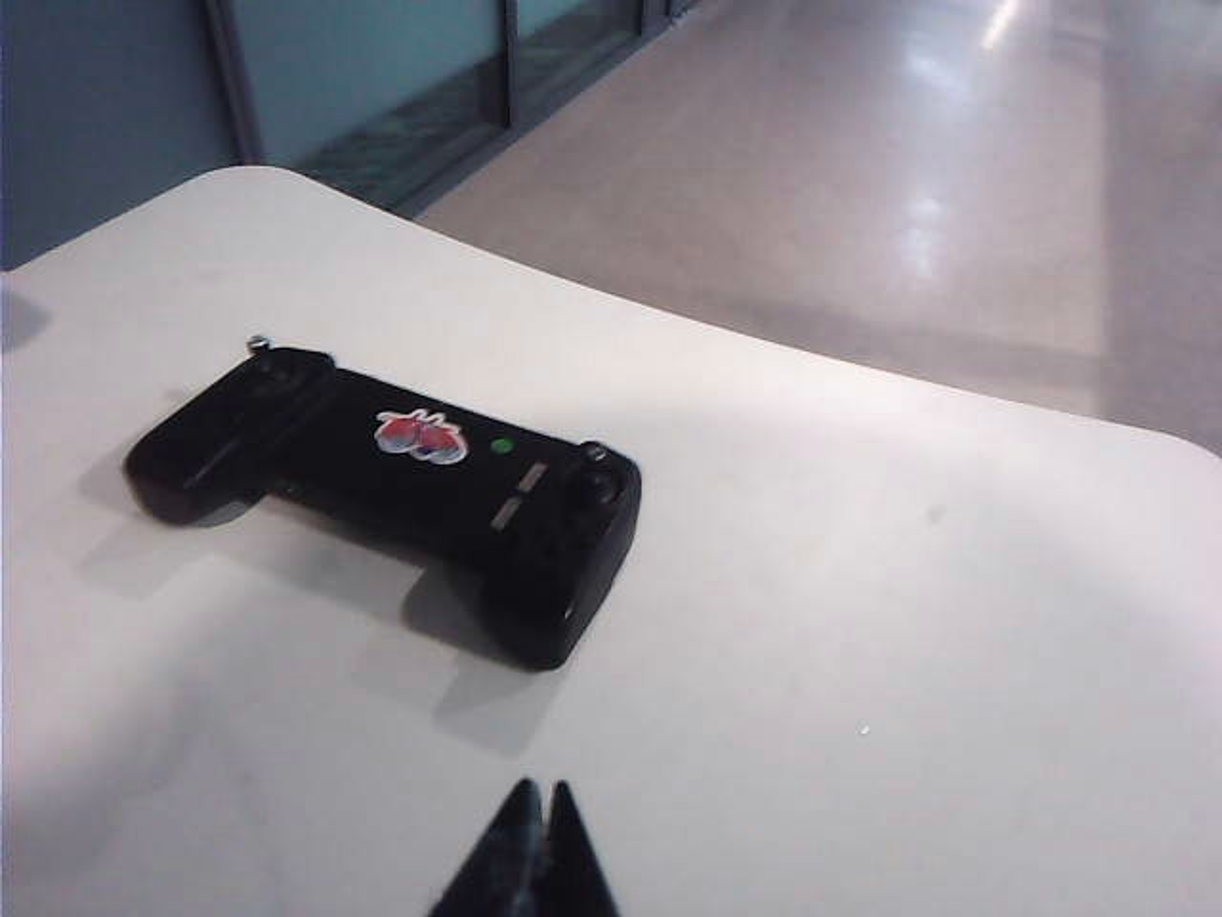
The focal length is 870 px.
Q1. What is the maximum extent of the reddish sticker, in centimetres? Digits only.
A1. 4.3

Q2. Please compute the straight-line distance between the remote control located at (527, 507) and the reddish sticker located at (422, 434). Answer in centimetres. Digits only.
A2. 7.6

